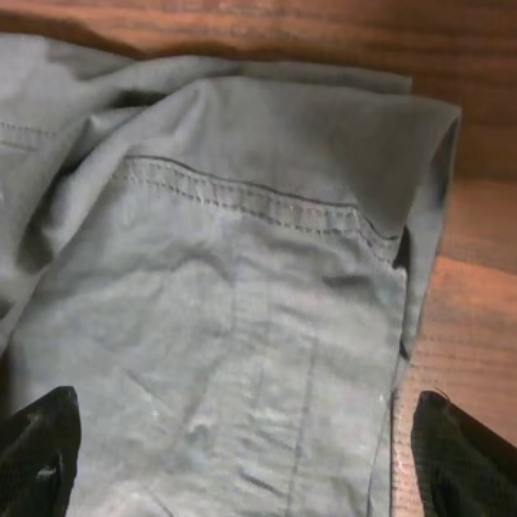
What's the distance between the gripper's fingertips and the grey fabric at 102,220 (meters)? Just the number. 0.105
